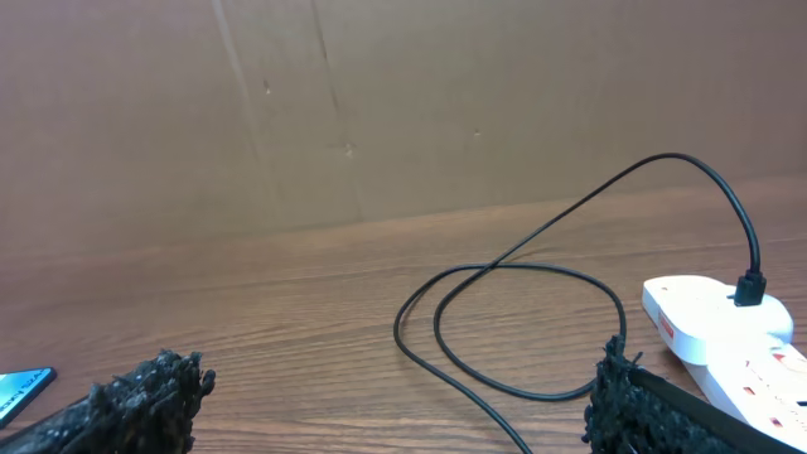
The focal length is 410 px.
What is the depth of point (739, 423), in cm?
6.4
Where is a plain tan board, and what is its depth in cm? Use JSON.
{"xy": [508, 96], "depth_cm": 56.3}
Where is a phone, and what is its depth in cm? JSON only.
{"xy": [23, 384], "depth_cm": 41.9}
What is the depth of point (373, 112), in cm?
59.6
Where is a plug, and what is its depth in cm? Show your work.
Pixel: (752, 283)
Edge pixels: (746, 305), (754, 272)
Size in pixels = sqrt((754 - 746)^2 + (305 - 272)^2) = 34 px
Physical size: about 2.3 cm
Depth = focal length * physical size / size in pixels = 410 * 2.3 / 34 = 27.7 cm
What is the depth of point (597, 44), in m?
0.524
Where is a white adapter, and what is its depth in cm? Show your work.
Pixel: (729, 339)
Edge pixels: (700, 386), (789, 318)
Size in pixels = sqrt((789 - 700)^2 + (386 - 318)^2) = 112 px
Physical size: about 6.9 cm
Depth = focal length * physical size / size in pixels = 410 * 6.9 / 112 = 25.3 cm
